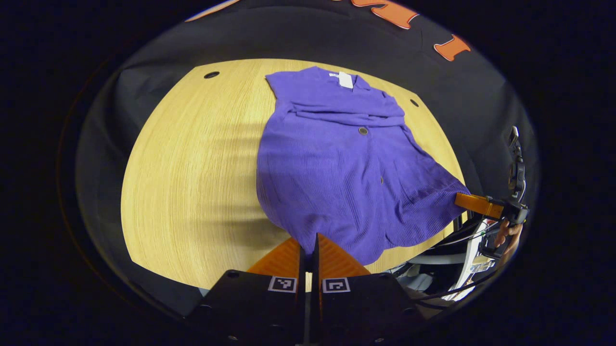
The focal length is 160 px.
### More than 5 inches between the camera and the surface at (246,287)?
nope

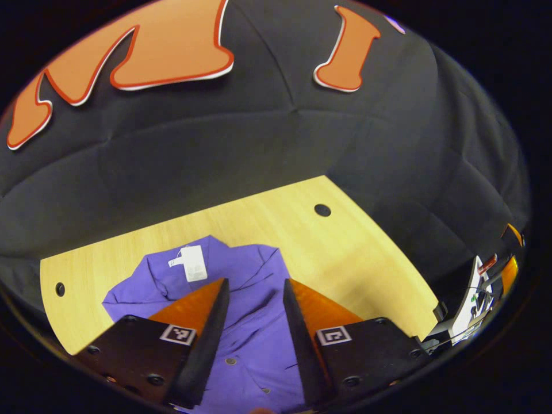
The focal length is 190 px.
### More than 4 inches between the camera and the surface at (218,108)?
yep

